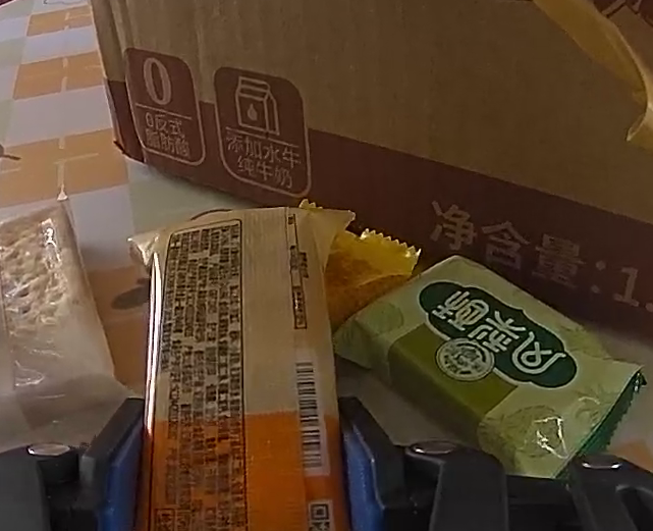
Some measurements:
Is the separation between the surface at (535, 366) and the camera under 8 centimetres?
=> no
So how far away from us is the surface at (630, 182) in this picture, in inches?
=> 7.1
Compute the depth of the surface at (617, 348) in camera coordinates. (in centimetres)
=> 20.3
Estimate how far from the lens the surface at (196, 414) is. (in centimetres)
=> 12.7
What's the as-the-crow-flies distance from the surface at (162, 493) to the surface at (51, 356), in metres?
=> 0.078
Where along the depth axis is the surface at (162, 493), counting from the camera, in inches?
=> 4.7
